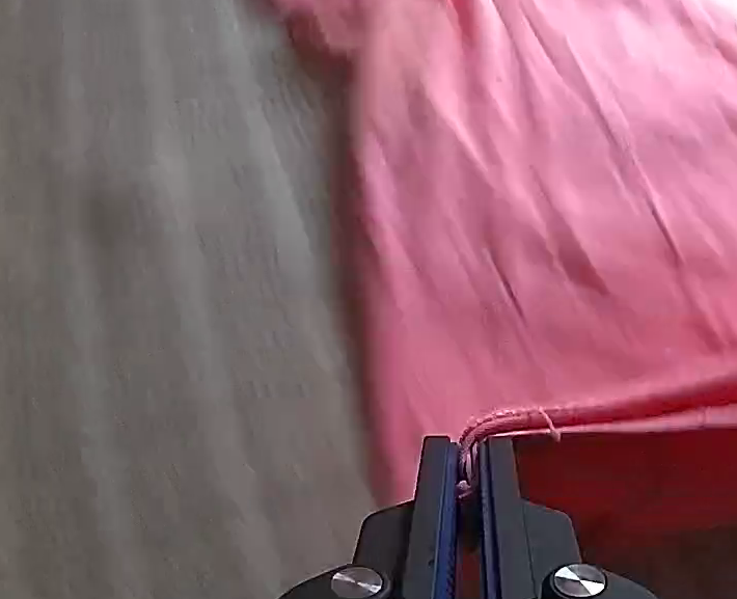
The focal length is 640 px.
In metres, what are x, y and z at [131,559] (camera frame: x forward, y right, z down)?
(0.184, -0.078, 0.081)

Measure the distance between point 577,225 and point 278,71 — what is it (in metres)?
0.151

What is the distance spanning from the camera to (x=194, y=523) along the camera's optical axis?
0.190 m

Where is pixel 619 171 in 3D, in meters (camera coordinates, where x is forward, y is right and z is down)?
(0.258, 0.107, -0.056)

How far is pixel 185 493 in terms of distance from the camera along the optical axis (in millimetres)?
194

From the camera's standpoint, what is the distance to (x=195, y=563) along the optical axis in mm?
184

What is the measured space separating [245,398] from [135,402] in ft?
0.128

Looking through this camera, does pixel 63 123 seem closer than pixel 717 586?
No

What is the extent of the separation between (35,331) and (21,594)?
3.68 inches

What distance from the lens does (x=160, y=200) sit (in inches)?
9.66

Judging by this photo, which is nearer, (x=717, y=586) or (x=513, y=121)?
(x=717, y=586)

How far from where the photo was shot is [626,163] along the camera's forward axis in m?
0.260

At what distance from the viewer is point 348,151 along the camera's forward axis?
10.24 inches

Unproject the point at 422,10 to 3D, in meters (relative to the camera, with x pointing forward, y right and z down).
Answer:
(0.303, 0.024, -0.146)

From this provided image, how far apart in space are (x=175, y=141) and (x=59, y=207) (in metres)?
0.056

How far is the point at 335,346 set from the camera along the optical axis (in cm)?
22.0

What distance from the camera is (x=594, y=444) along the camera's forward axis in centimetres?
12.2

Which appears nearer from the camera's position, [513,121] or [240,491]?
[240,491]

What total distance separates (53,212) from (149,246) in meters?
0.050

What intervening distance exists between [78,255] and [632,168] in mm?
233

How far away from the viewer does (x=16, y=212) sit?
24.0 centimetres
